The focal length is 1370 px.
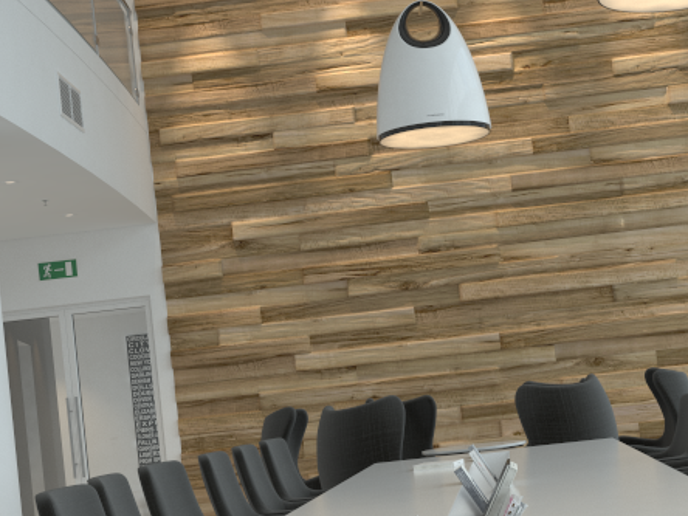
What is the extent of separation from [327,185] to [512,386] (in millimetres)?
2668

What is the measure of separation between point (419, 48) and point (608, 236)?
146 inches

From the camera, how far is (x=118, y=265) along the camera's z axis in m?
13.9

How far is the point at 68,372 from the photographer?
13998 mm

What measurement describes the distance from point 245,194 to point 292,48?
1.50 m

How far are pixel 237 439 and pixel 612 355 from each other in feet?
12.3

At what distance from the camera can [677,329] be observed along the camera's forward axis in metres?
13.0

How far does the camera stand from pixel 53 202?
12.1 meters

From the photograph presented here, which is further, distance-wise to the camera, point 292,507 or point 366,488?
point 292,507

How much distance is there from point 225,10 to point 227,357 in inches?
135

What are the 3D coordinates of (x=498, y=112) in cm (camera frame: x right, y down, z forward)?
(151, -142, 1346)

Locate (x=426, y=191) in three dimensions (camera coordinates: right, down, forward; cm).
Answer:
(81, -65, 1348)

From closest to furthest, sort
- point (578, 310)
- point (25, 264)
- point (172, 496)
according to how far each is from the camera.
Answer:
1. point (172, 496)
2. point (578, 310)
3. point (25, 264)

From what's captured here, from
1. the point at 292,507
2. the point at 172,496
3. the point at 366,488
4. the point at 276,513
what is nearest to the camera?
the point at 172,496

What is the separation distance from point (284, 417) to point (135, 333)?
13.3ft

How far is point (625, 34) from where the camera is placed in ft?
43.7

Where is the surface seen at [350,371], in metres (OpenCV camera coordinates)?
(0.07, 1.11, 13.45)

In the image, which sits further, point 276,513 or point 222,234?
point 222,234

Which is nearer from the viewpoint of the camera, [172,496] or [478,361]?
[172,496]

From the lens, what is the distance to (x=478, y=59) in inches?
531

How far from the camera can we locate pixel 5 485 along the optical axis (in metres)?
8.71

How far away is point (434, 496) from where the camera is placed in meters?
5.25

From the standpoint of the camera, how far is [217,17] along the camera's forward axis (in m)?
14.0
